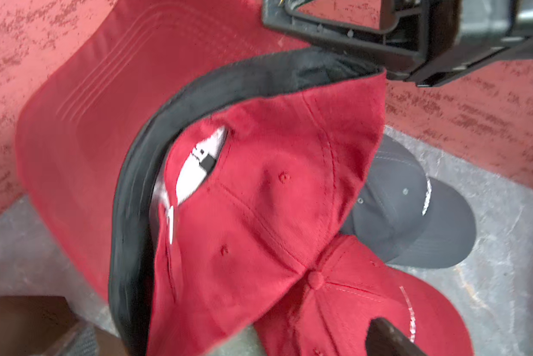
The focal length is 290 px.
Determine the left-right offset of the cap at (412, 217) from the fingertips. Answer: Right 0.231 m.
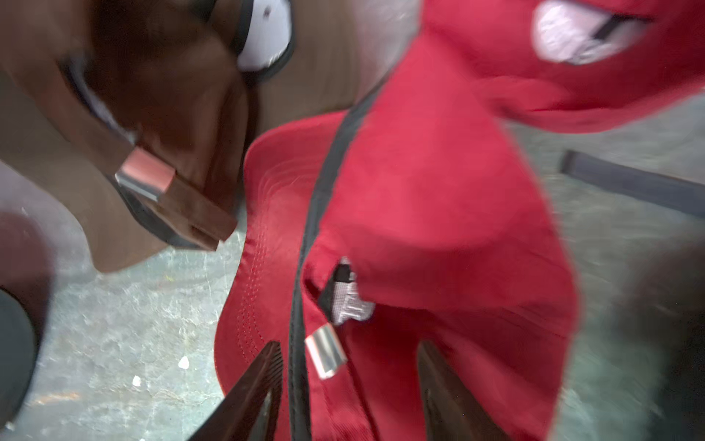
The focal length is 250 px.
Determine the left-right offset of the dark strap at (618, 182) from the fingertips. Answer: Right 0.186 m.
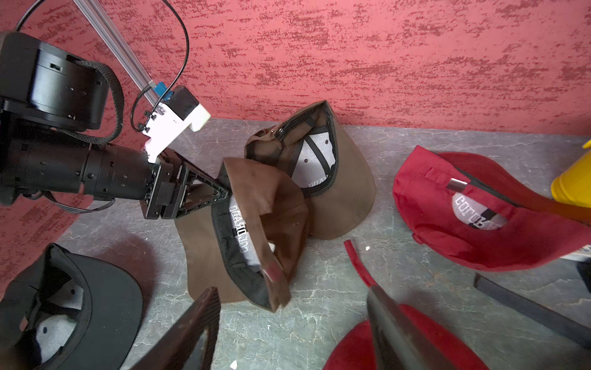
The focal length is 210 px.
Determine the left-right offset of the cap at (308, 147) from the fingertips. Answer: Right 0.034 m.
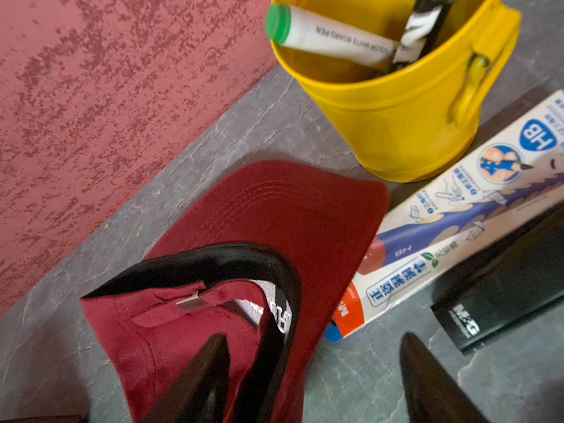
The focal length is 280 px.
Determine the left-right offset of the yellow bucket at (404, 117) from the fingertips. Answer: Right 0.039 m.
